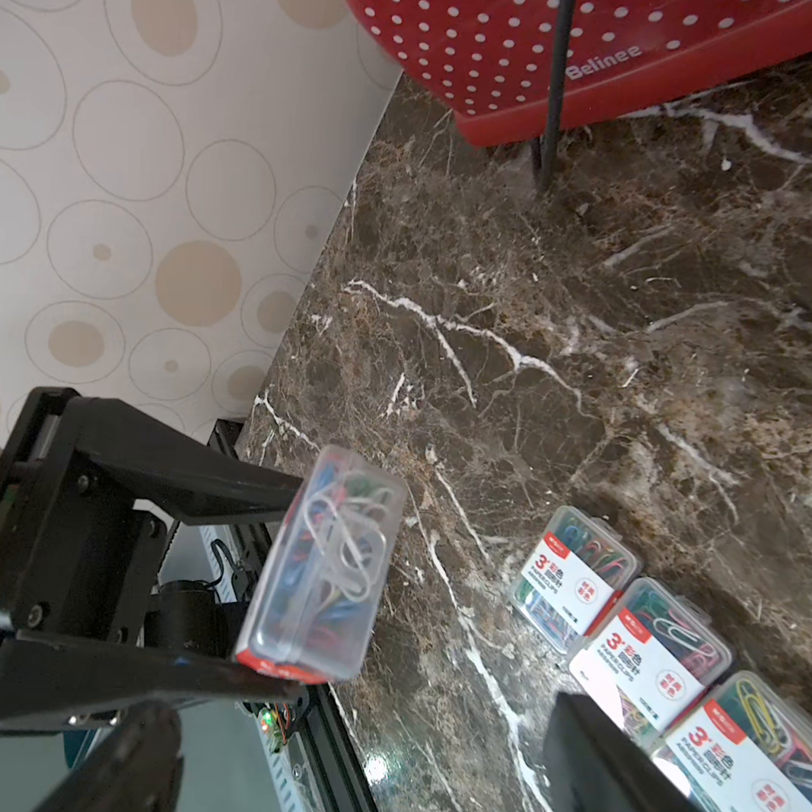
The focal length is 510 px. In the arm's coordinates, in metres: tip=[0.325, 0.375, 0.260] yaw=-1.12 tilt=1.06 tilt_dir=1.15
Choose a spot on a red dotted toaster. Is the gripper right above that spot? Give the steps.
Red dotted toaster: at (662, 37)
Going straight down, the gripper lands at: (741, 638)
Gap right in the image ~ 0.025 m, after correcting for the viewing angle (in raw pixels, the point is left of the landing spot)
Gap up in the image ~ 0.283 m
Image right, in the arm's axes = (cos(yaw), sin(yaw)) = (cos(-1.12), sin(-1.12)) = (0.436, -0.900)
Image up, in the arm's axes = (-sin(yaw), cos(yaw)) = (0.900, 0.436)
Move = gap right * image right + gap up * image up = 0.025 * (0.436, -0.900) + 0.283 * (0.900, 0.436) = (0.266, 0.101) m
Target = tip + move = (0.325, 0.375) + (0.266, 0.101) = (0.591, 0.476) m
Length of the move = sqrt(0.266**2 + 0.101**2) = 0.285 m
Lined up (within 0.02 m)? 0.285 >= 0.02, so no
